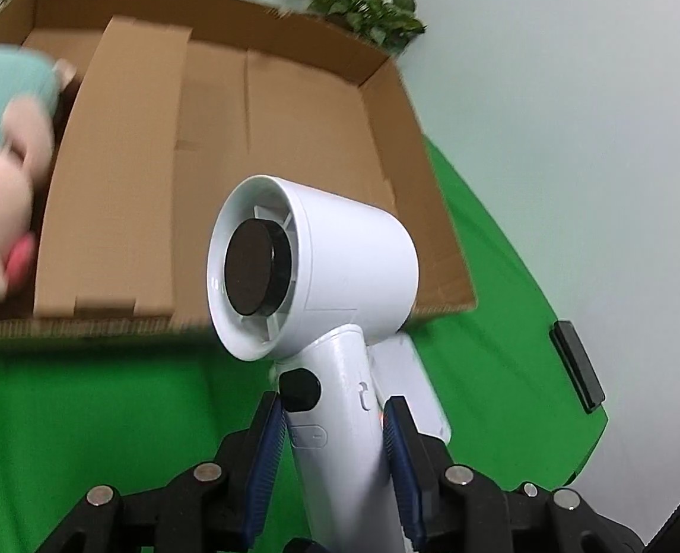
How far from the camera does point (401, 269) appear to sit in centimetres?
12.7

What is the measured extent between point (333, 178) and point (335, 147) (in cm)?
4.6

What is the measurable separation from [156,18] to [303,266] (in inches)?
14.85

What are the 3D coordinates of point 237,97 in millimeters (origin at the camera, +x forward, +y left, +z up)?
(340, 105, 189)

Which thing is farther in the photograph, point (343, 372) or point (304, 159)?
point (304, 159)

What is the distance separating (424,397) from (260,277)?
21.6 centimetres

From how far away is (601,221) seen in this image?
21.65 inches

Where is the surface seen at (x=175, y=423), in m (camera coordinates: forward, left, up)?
(0.199, 0.104, -0.090)

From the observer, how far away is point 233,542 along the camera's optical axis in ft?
0.203

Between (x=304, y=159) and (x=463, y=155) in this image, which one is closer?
(x=304, y=159)

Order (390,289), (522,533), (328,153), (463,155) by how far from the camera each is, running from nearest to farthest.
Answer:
(522,533) < (390,289) < (328,153) < (463,155)

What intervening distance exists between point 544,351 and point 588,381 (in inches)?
4.36

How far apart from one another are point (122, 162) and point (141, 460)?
0.180m

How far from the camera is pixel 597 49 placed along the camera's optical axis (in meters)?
0.507

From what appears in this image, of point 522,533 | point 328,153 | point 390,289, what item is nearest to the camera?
point 522,533

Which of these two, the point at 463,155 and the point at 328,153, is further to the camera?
the point at 463,155

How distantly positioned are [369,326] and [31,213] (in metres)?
0.186

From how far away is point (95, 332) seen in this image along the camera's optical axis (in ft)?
0.485

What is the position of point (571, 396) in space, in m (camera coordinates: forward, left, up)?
(0.467, -0.363, -0.179)

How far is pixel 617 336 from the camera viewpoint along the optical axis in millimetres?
518

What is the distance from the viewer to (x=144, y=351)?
8.49 inches

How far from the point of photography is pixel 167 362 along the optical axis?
8.69 inches

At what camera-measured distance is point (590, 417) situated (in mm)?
469
